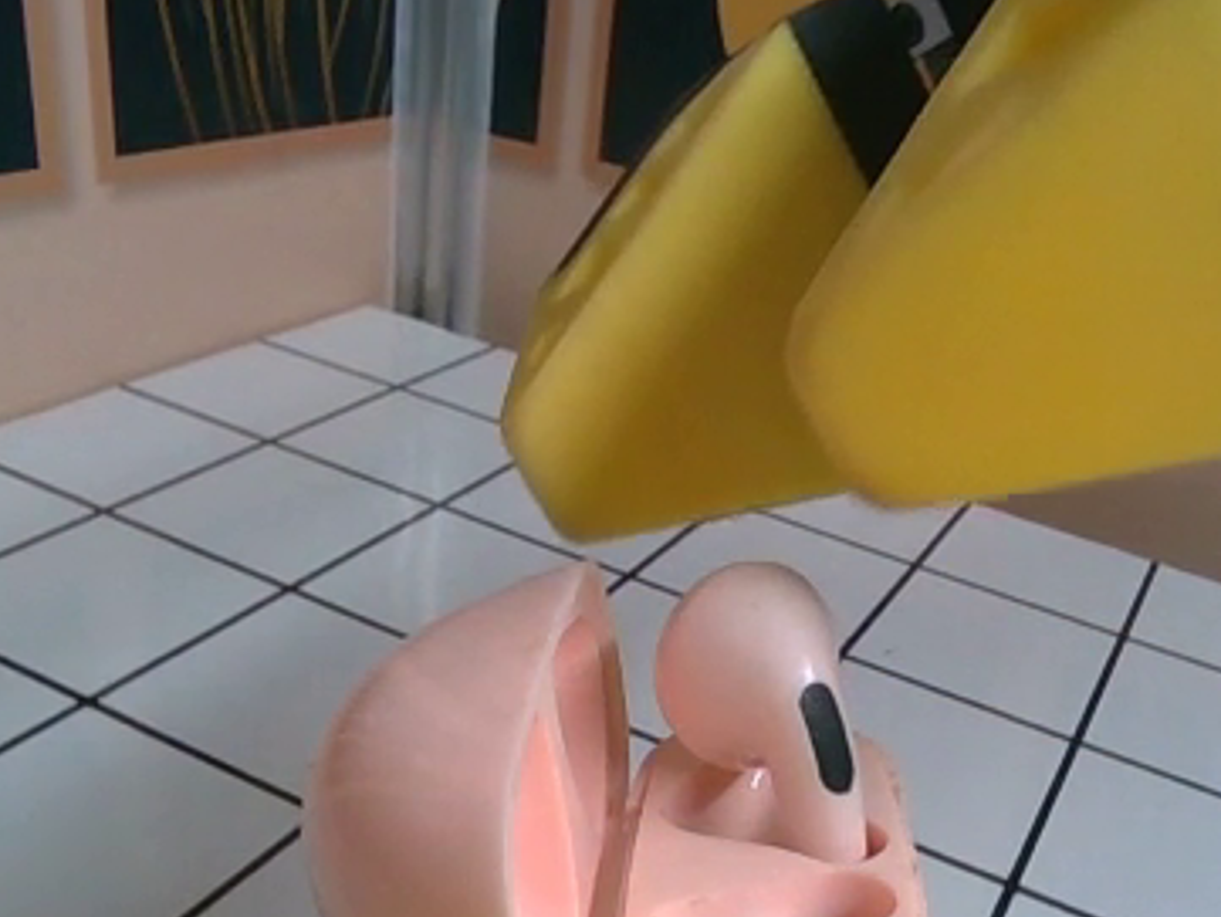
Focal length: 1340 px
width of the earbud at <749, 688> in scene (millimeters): 12
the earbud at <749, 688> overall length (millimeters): 19
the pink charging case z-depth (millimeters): 73
